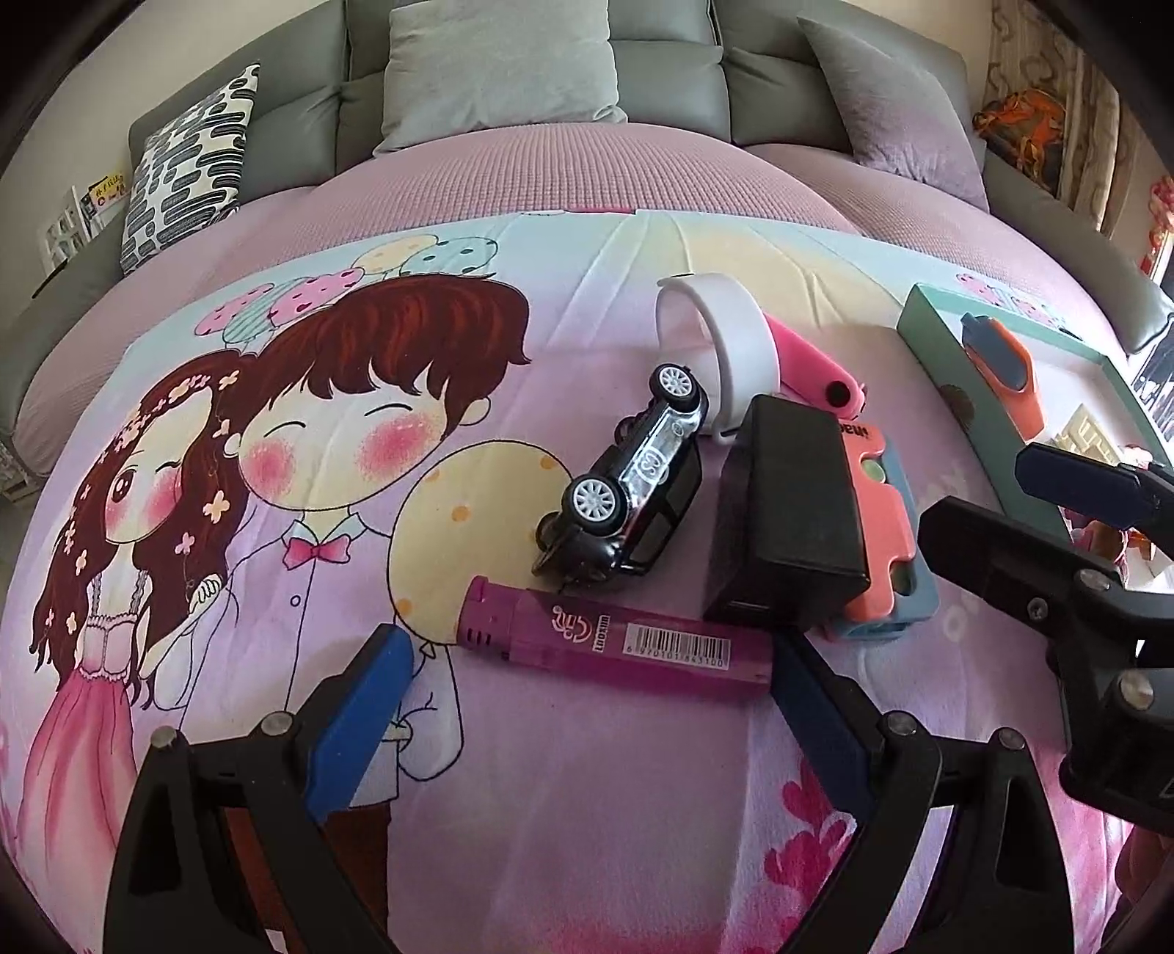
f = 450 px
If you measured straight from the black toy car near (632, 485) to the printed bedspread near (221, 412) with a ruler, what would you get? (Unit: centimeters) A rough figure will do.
Around 19 centimeters, point to point.
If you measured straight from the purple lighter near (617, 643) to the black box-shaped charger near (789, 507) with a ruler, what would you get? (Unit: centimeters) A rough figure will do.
Around 5 centimeters, point to point.
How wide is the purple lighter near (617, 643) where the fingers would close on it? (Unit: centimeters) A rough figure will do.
That'd be about 2 centimeters.
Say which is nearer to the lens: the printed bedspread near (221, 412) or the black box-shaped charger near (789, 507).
Looks like the black box-shaped charger.
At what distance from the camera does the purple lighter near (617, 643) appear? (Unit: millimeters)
I'd say 103 millimeters.
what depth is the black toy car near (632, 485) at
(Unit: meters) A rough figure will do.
0.10 meters from the camera.
